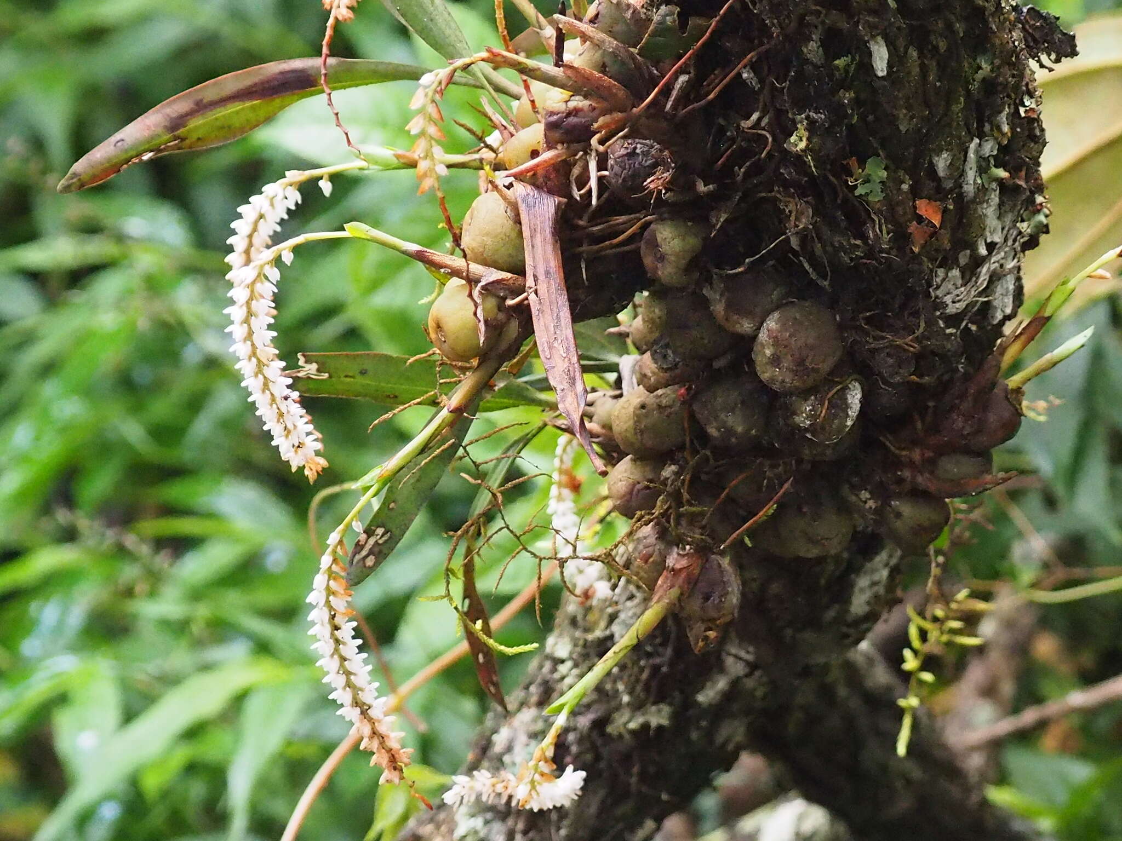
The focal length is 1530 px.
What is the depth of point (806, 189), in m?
0.426
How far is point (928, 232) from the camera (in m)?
0.437
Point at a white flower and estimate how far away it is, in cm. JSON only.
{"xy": [259, 318], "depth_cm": 41.4}
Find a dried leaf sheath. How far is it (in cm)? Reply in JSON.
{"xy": [553, 307], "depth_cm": 40.5}
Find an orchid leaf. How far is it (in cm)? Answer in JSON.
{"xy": [227, 112], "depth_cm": 43.4}
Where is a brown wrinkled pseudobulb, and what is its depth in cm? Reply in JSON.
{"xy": [797, 346], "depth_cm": 42.3}
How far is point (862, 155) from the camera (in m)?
0.426
